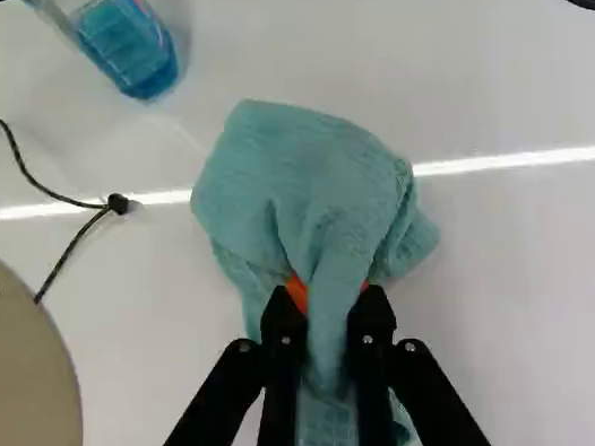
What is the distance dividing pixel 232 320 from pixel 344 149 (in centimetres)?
14.7

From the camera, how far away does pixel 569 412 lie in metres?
0.156

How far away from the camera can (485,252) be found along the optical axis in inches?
7.49

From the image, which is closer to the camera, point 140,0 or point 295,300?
point 295,300

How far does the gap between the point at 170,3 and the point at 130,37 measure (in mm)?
110

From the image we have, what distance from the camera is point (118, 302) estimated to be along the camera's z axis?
222 millimetres

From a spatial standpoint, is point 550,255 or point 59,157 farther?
point 59,157

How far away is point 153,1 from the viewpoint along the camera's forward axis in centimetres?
29.4

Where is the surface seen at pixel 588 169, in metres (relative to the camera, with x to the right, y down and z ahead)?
(0.233, -0.043, 0.192)

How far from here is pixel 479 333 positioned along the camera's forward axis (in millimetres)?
178

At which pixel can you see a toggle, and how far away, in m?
(118, 203), 0.227 m

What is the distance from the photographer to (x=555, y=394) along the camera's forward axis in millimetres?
161

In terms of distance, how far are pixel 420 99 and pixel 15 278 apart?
37.2 centimetres

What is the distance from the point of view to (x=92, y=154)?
10.18 inches

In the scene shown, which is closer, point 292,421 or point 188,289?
point 292,421

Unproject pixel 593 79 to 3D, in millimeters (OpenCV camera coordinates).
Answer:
(257, -126, 208)

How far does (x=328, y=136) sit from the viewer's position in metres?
0.154

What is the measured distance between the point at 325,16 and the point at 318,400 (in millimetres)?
311
